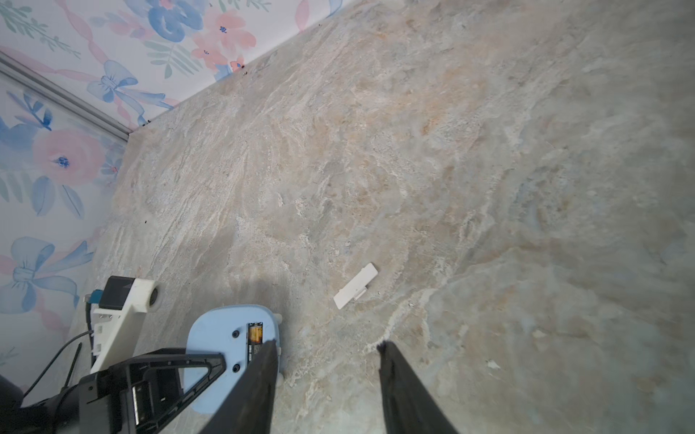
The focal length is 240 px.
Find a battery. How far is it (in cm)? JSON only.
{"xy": [254, 335], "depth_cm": 25.5}
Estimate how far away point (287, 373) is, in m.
0.273
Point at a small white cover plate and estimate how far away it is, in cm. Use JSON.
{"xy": [355, 286], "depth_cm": 27.0}
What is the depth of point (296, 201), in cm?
34.9
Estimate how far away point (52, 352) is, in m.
0.509
